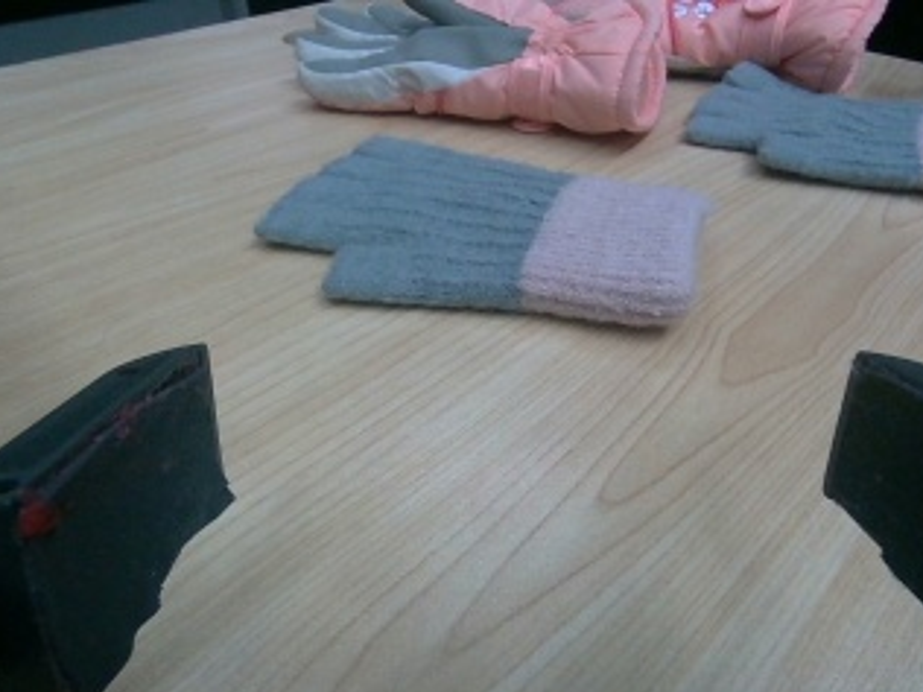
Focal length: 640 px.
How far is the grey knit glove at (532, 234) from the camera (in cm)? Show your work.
Actual size ≈ 15.6 cm
Endpoints: (268, 210), (696, 249)
Size in pixels = √((696 − 268)² + (249 − 210)²) = 430 px
Distance = focal length × actual size / size in pixels = 640 × 15.6 / 430 = 23.2 cm
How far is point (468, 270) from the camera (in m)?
0.211
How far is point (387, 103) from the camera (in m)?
0.330
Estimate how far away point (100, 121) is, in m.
0.337
